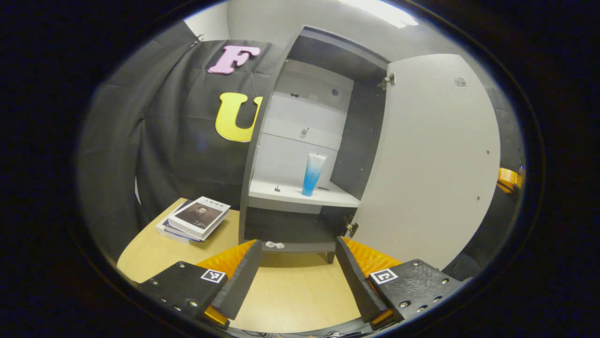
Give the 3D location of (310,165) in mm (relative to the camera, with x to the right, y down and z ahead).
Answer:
(35, -22, 462)

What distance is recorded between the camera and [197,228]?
446mm

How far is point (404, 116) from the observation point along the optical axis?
360 mm

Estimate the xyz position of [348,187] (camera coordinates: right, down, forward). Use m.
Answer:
(0.221, 0.083, 0.643)

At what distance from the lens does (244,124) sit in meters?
0.88

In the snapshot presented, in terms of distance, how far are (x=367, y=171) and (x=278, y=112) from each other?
0.51 metres

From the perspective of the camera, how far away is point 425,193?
27.1 cm

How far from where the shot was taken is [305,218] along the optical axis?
0.80 meters

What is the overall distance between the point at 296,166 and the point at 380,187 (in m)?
0.43

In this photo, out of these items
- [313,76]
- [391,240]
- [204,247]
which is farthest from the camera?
[313,76]

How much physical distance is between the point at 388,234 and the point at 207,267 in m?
0.46

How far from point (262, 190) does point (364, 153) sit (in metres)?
0.43

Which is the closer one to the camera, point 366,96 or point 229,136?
point 366,96

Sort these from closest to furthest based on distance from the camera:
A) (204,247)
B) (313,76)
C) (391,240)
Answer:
1. (391,240)
2. (204,247)
3. (313,76)

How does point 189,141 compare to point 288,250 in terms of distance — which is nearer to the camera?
point 288,250

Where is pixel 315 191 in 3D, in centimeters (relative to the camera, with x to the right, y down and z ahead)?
(6.1, 8.7, 56.2)

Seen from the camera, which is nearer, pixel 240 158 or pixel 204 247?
pixel 204 247

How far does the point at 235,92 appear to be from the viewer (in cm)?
82.6

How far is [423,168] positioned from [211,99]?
3.781 feet

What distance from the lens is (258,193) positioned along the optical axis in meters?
0.41

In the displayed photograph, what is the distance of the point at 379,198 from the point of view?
43.5 cm

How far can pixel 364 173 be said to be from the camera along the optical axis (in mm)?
550

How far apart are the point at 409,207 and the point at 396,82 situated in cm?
49.4
